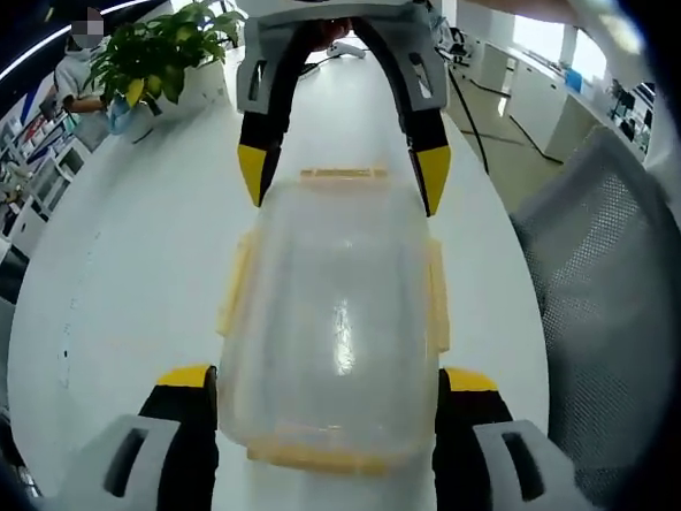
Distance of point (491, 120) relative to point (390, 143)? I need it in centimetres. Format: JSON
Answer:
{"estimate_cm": 244.2}
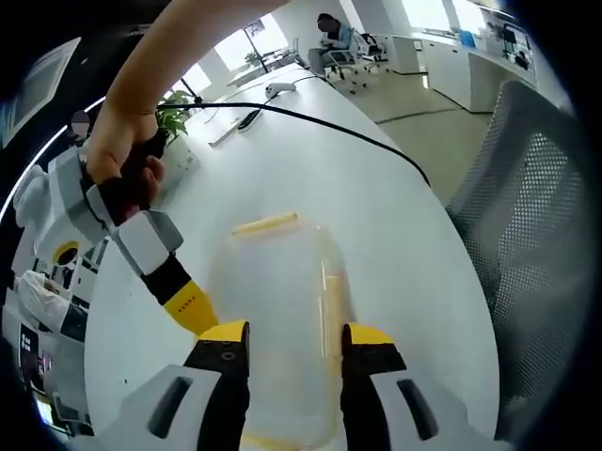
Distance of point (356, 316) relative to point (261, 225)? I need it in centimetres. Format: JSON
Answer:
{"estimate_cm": 16.9}
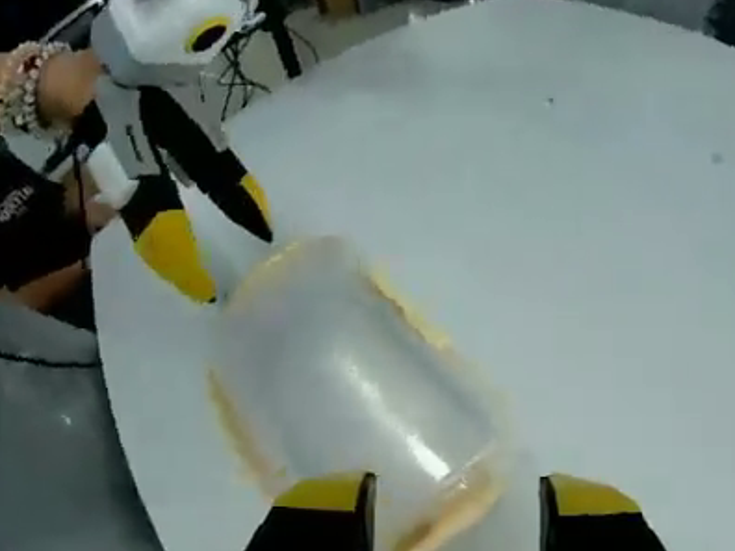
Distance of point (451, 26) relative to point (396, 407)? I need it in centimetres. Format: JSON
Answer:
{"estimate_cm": 79.3}
